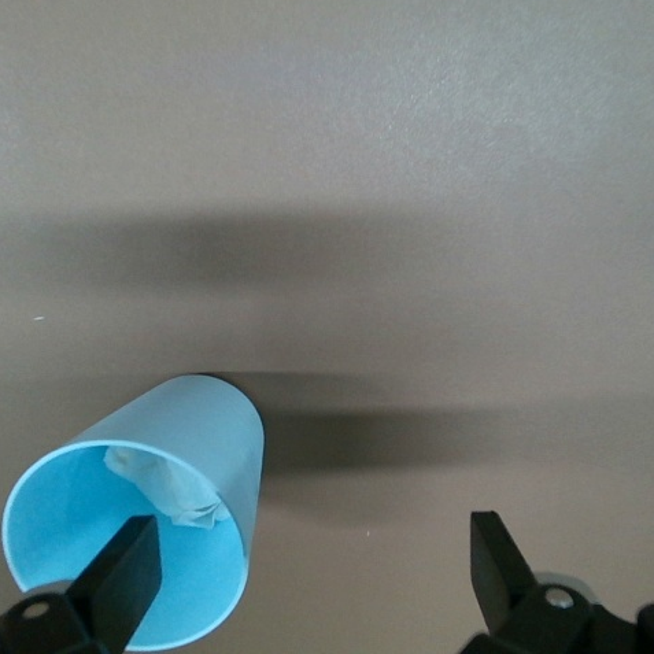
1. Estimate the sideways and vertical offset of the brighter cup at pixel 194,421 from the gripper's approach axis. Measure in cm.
Move 4.5 centimetres to the left and 2.4 centimetres up.
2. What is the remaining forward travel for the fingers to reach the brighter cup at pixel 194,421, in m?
I'd say 0.027 metres.
